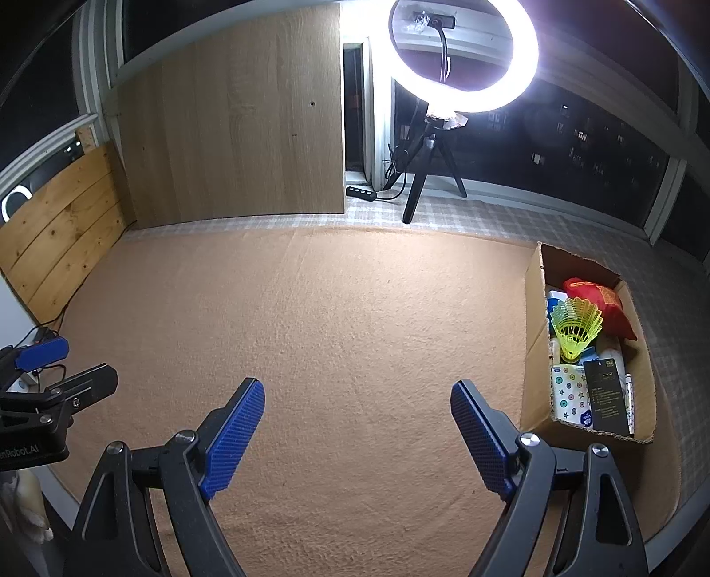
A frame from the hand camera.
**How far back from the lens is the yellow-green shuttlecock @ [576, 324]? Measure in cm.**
22.8 cm.

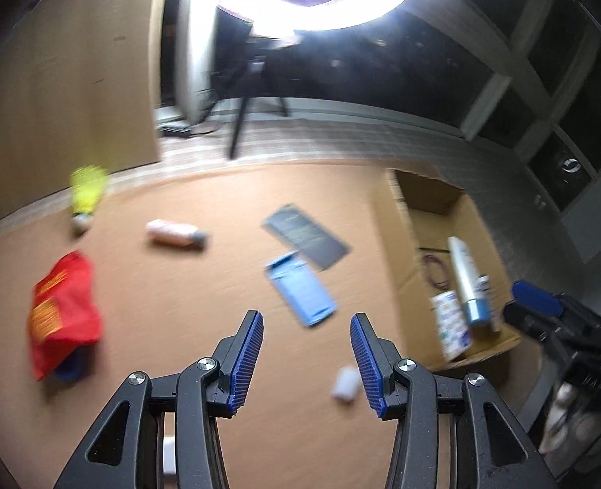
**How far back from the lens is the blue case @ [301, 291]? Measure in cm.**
26.0 cm.

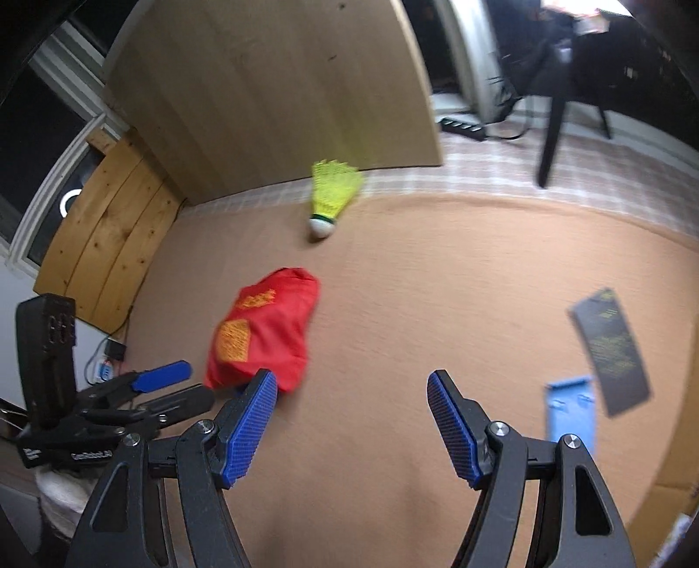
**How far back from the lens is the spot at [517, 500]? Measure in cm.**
4.2 cm.

